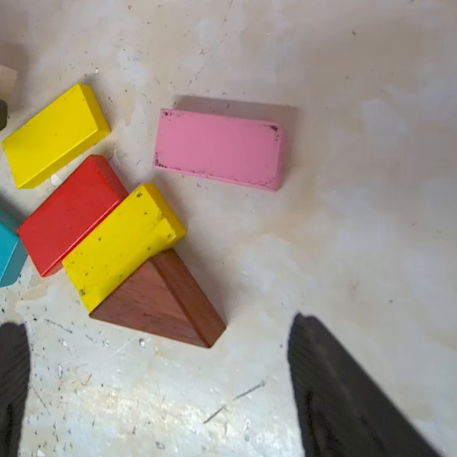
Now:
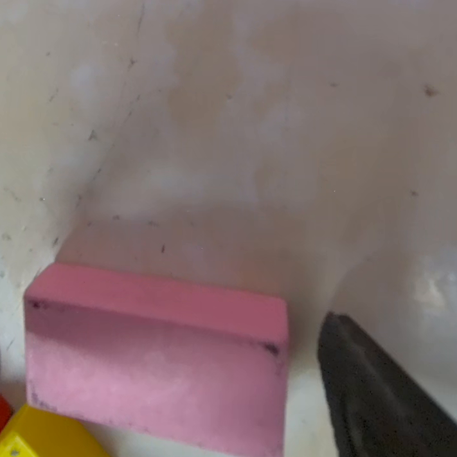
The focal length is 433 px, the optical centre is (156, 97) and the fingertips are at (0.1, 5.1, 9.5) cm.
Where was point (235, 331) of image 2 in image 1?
[258, 120]
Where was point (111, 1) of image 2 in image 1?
out of view
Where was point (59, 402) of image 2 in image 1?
[169, 161]
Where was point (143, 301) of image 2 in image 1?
[217, 113]
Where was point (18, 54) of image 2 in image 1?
[173, 15]
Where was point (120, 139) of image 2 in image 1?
[215, 53]
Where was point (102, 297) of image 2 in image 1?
[198, 112]
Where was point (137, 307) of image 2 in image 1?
[214, 114]
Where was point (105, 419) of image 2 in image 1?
[190, 171]
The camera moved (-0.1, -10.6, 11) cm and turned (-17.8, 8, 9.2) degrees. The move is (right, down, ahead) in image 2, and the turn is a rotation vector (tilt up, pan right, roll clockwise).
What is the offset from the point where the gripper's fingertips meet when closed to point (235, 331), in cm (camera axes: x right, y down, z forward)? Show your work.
In image 1: (258, 120)
Lens distortion: small
Without the rotation = (258, 120) rotated by (17.8, -8, -9.2) degrees = (190, -28)
Shift in y = -28 - 331 = -359 px
Pixels from centre = -28 - 97 = -125 px
Depth = (focal length · move down - pixels from centre · move ahead) / shift = (433 · (-10.6) - (-125) · 11) / (-359) = (-4589.8 - (-1375)) / (-359) = -3214.8 / (-359) = 9.0 cm
Right of the camera ≈ 1.6 cm
Down from the camera ≈ 4.5 cm
From the fingertips = (right, down, depth) - fingertips = (1.6, 4.5, 9.0) - (0.1, 5.1, 9.5) = (1.5, -0.6, -0.5) cm
If I closed now, would that point be between the fingertips? yes
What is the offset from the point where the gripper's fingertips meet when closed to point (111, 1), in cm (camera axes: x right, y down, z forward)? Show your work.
In image 1: out of view, so can't triangulate
Depth ≈ 10.5 cm
Right of the camera = (x - centre x) · depth / focal length = (111 - 156) · 10.5 / 433 = -1.1 cm
Down from the camera = (y - centre y) · depth / focal length = (1 - 97) · 10.5 / 433 = -2.3 cm
From the fingertips = (right, down, depth) - fingertips = (-1.1, -2.3, 10.5) - (0.1, 5.1, 9.5) = (-1.2, -7.4, 1.0) cm
If I closed now, would that point be between the fingertips? no
